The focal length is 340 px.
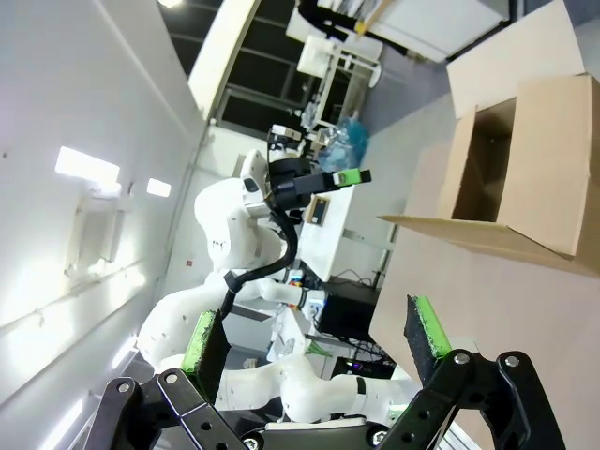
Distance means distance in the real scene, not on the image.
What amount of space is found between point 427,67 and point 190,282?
4569 mm

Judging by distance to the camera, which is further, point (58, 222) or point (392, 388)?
point (58, 222)

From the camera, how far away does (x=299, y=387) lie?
0.77 metres

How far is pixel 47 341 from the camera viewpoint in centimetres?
195.4

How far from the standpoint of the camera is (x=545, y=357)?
393 mm

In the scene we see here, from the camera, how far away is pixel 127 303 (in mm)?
3825

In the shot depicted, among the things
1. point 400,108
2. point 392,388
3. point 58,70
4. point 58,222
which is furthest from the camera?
point 400,108

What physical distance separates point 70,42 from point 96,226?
151.7 cm

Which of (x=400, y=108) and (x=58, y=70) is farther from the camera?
(x=400, y=108)

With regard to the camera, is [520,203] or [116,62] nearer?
[520,203]

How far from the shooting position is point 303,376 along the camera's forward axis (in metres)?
0.80

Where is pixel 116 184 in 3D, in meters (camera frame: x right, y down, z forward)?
(-1.621, -0.432, 2.704)

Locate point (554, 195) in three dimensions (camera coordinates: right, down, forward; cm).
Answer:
(31.0, -4.6, 33.7)

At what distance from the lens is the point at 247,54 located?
5.18m

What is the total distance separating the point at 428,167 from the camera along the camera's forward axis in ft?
3.01

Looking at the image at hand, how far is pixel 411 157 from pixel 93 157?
266.5cm

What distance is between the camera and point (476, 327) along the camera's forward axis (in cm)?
57.2

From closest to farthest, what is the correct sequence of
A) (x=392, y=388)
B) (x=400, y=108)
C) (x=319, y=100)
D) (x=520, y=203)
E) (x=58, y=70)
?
1. (x=520, y=203)
2. (x=392, y=388)
3. (x=58, y=70)
4. (x=400, y=108)
5. (x=319, y=100)

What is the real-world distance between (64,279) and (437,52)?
11.576ft

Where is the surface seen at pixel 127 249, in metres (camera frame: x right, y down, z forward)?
(-1.848, 0.176, 3.350)

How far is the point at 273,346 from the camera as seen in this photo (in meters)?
2.60

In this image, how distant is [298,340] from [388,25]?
246.1 centimetres

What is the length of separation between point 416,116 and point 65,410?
4372 millimetres
